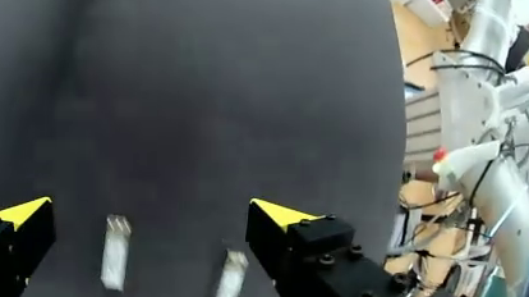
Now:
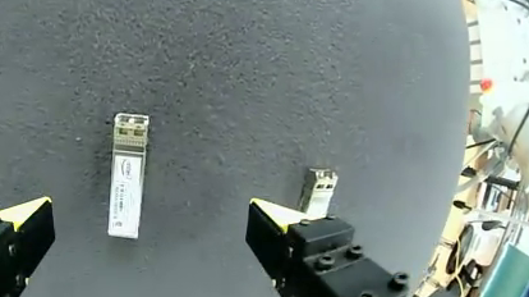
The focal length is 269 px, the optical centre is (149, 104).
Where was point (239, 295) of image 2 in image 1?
out of view
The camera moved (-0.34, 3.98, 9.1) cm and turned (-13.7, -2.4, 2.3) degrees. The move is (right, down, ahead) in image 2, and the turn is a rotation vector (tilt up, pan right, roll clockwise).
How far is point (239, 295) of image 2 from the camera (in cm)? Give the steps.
In image 1: out of view, so can't triangulate
Estimated depth: about 11.4 cm
